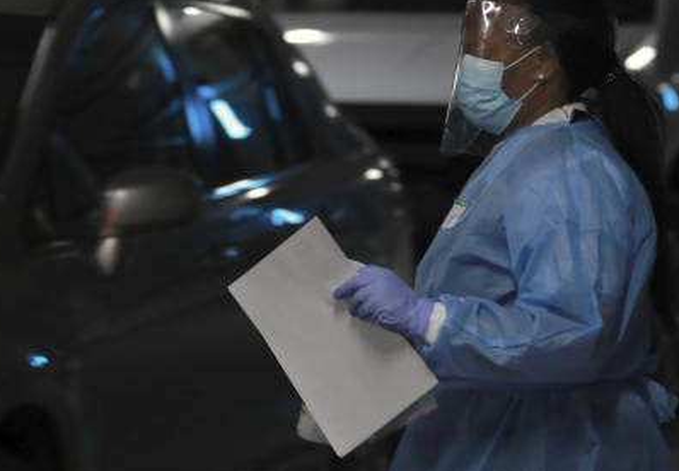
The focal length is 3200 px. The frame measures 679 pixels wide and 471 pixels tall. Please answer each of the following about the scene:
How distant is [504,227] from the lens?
190 inches

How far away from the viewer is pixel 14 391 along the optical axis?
6482 mm

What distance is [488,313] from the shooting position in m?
4.73

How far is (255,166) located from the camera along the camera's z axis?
8.22 metres

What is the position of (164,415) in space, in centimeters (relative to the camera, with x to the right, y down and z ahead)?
(-40, 41, 733)

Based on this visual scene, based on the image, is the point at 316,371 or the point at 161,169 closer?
the point at 316,371

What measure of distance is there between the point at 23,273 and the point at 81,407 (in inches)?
12.7

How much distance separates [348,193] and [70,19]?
1.37 m

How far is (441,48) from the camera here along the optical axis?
12.1m

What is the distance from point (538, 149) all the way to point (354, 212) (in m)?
3.79

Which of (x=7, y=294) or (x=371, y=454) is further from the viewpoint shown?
(x=371, y=454)

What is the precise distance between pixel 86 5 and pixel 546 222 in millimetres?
3061

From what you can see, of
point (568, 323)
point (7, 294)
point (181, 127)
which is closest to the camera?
point (568, 323)

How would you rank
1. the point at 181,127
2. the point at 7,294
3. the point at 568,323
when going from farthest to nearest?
the point at 181,127
the point at 7,294
the point at 568,323

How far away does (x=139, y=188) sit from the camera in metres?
7.07

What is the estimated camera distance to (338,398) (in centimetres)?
478

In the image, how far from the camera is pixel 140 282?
723 centimetres

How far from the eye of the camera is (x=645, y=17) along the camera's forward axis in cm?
1233

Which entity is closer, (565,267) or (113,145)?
(565,267)

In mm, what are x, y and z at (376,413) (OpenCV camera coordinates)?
(54, 264, 4748)

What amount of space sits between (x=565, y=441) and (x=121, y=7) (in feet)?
10.5

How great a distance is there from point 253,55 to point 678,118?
12.1ft

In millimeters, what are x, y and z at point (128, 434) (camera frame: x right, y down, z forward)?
(-467, 440, 7107)
